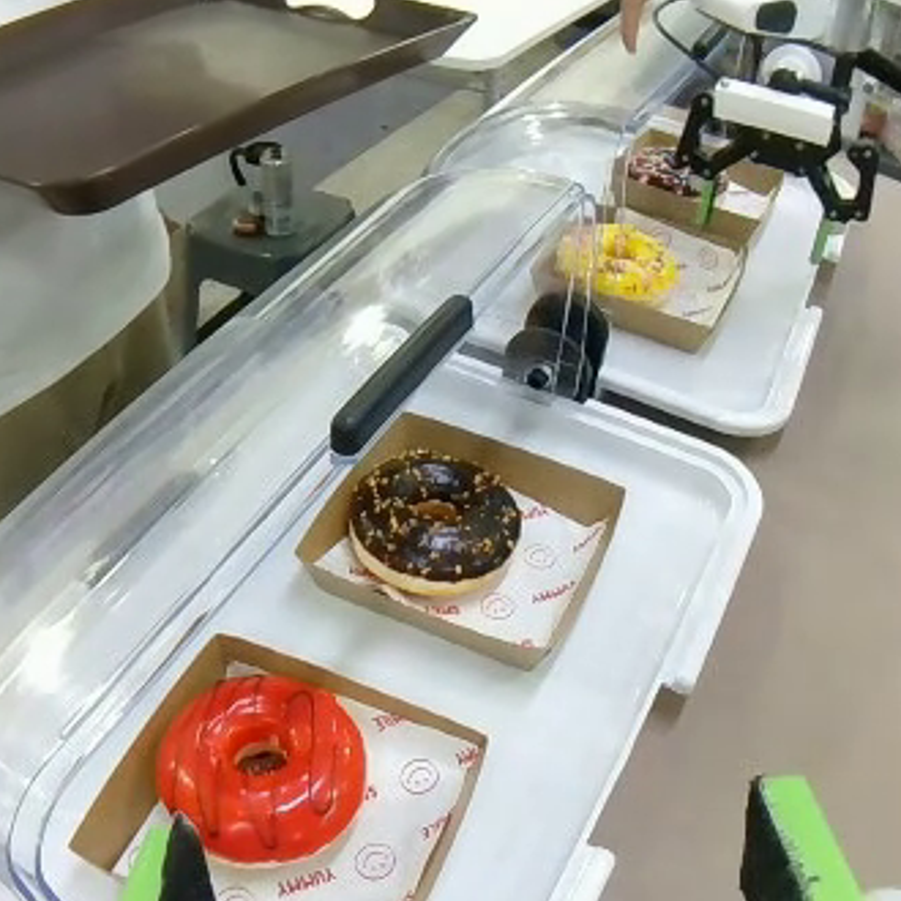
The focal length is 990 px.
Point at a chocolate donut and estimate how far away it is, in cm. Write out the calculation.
Pixel: (435, 525)
Opposite edges: (350, 522), (520, 522)
Size in pixels = 520 - 350 = 170 px
Real size ≈ 9.0 cm
Depth = focal length × real size / size in pixels = 990 × 9.0 / 170 = 52.4 cm
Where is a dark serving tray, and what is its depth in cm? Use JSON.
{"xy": [28, 88], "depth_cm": 56.0}
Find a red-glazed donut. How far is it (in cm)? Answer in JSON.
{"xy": [266, 752], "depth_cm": 42.8}
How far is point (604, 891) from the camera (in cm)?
41.9
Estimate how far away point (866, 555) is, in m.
0.56
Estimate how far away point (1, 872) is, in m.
0.26
